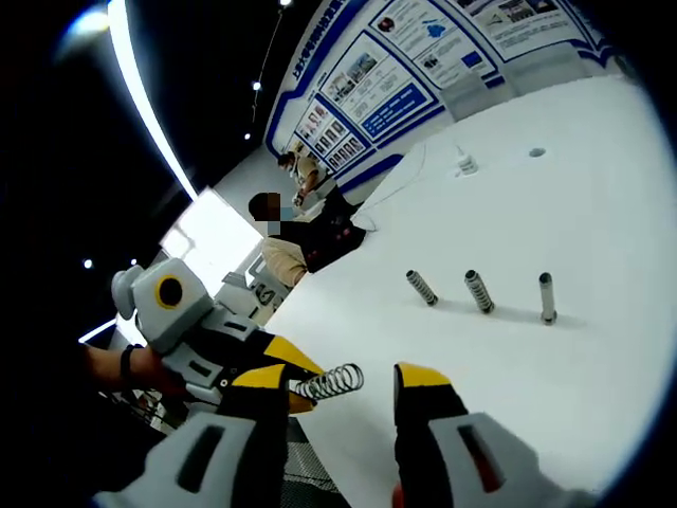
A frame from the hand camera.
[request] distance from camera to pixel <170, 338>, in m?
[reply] about 0.133 metres
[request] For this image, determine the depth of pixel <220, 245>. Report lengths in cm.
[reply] about 395.0 centimetres
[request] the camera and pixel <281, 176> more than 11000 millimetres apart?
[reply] no
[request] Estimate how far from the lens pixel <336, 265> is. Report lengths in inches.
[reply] about 24.1 inches
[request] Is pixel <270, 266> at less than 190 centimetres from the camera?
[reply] yes
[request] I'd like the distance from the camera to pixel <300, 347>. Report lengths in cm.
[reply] about 42.9 centimetres
